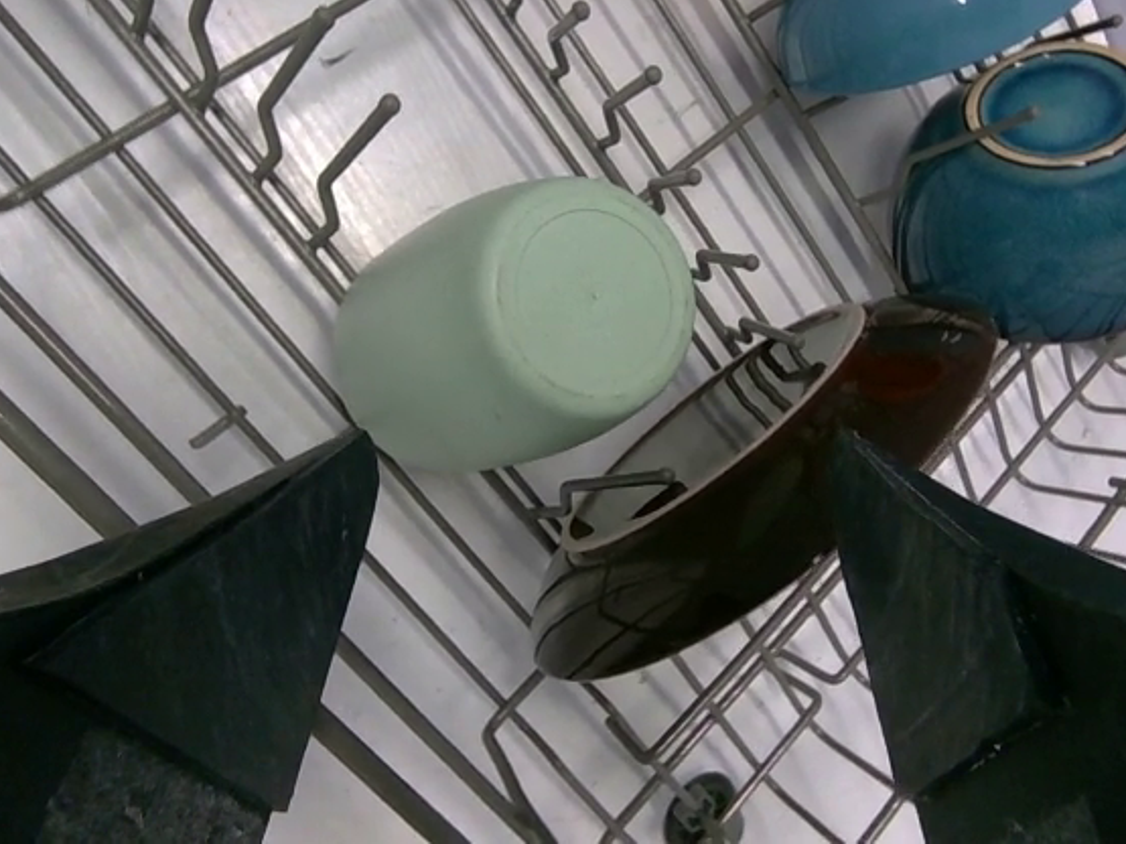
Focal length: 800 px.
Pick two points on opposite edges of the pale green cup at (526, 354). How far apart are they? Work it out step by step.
Physical size ~ 6.1 cm
Edge pixels: (453, 207), (572, 445)
Size in the image = sqrt((572 - 453)**2 + (445 - 207)**2) = 266 px
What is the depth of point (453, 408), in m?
0.181
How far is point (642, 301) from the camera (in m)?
0.174
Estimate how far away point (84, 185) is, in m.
0.259
